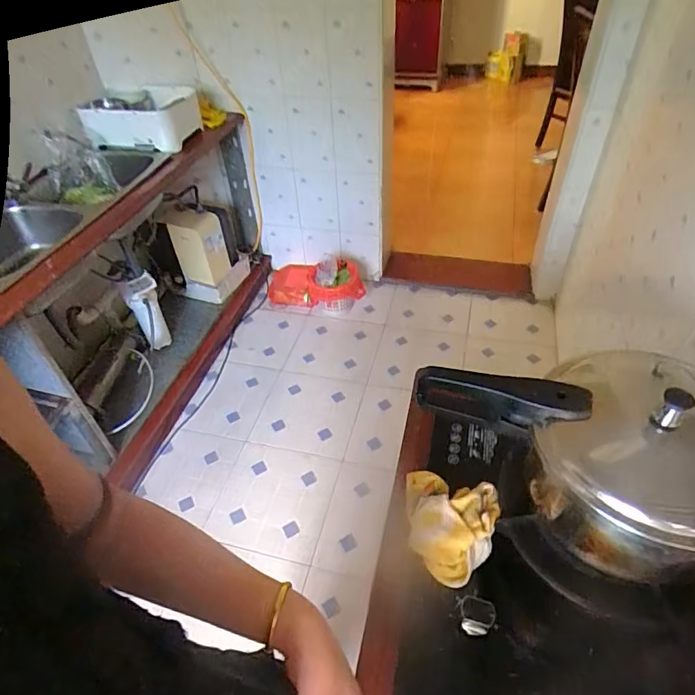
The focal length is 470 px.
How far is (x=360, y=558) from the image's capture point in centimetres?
136.8

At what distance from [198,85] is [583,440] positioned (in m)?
1.779

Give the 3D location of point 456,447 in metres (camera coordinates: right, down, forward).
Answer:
(0.167, 0.154, 0.723)

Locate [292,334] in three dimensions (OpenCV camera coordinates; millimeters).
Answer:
(-240, -59, 2062)

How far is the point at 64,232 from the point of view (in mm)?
1388

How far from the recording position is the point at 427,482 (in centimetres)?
67.3

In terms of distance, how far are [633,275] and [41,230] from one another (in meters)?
1.650

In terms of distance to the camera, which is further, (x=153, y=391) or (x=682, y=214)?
(x=153, y=391)

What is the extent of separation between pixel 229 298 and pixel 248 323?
161 millimetres

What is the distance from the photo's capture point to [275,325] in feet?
6.914

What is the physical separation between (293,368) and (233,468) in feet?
1.583

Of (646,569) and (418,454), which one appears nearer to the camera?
(646,569)

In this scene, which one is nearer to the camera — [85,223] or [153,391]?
[85,223]

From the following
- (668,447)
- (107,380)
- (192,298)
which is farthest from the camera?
(192,298)

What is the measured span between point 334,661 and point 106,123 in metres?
1.689

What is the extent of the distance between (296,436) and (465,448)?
1055 mm

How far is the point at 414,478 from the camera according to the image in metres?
0.679

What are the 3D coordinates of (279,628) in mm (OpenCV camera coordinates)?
(-59, 244, 408)

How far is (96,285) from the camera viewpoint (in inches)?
66.22

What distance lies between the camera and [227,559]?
1.430 ft

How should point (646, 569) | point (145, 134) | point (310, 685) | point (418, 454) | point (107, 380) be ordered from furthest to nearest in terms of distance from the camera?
point (107, 380)
point (145, 134)
point (418, 454)
point (646, 569)
point (310, 685)

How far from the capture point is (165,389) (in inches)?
70.61

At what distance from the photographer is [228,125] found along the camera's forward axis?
5.934 feet
